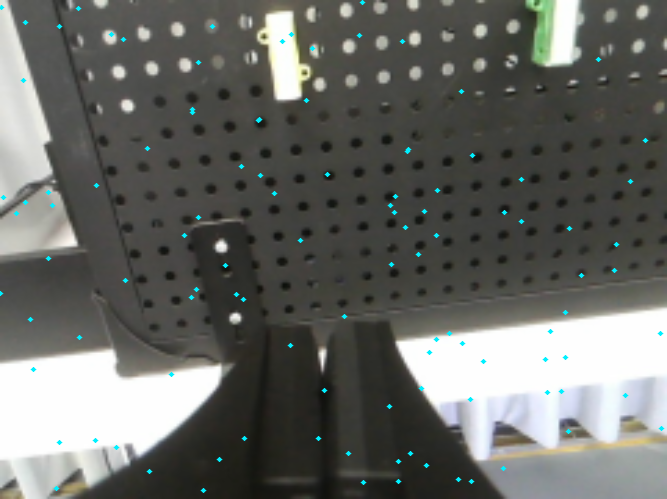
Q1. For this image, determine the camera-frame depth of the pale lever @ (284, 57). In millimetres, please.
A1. 232 mm.

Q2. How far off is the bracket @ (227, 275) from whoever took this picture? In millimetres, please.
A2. 287 mm.

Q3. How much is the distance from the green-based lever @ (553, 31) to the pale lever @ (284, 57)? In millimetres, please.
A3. 122 mm.

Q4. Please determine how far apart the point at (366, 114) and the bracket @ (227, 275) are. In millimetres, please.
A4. 116 mm.

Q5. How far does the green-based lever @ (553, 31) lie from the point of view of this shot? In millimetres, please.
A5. 233 mm.

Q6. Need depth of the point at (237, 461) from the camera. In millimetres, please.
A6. 66 mm.

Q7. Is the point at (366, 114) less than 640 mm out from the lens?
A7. Yes.

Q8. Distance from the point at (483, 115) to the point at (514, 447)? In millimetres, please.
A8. 1220 mm.

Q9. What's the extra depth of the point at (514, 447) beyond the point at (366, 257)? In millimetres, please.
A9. 966 mm.

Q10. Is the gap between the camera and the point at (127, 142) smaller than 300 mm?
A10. Yes.

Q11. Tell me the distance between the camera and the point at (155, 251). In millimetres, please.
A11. 281 mm.

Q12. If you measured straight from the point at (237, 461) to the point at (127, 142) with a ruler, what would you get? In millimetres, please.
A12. 222 mm.

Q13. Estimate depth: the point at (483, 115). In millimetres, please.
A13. 263 mm.

